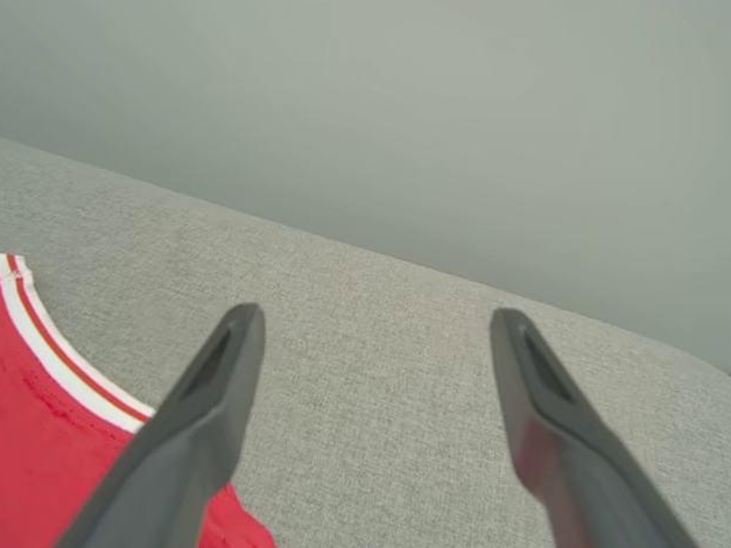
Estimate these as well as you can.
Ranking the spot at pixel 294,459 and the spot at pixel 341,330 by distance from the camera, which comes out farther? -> It would be the spot at pixel 341,330.
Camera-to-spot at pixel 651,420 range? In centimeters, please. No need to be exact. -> That's 33 cm.
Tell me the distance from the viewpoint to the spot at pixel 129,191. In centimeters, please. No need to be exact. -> Close to 37 cm.
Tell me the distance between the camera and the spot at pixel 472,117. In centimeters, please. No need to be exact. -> That's 46 cm.
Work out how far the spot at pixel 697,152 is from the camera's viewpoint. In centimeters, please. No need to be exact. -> Depth: 43 cm.
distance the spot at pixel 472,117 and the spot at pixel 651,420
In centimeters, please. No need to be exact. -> roughly 26 cm
